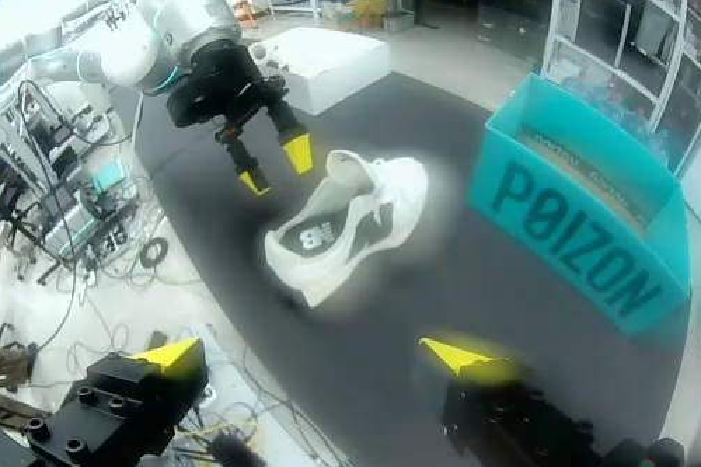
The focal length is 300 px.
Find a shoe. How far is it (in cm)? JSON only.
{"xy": [362, 212], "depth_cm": 35.7}
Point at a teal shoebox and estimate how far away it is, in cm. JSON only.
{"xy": [565, 180], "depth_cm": 26.2}
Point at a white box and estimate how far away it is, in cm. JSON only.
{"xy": [331, 56], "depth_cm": 70.0}
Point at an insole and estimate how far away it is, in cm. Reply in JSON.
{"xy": [313, 236], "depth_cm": 38.5}
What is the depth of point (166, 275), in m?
1.411
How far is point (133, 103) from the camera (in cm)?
100.8
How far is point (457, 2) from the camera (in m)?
3.652
